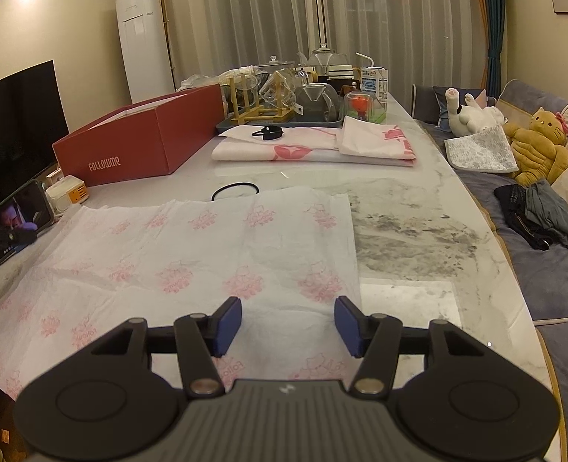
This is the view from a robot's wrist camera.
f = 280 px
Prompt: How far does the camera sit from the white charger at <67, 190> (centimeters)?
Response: Roughly 33.7cm

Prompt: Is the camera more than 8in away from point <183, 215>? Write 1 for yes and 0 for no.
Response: 1

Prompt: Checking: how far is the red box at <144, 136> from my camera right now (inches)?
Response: Roughly 13.9in

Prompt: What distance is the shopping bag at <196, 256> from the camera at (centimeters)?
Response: Roughly 22.4cm

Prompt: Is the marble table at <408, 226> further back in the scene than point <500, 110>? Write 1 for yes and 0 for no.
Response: 0

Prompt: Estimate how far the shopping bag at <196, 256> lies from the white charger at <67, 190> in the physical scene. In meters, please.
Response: Roughly 0.304m

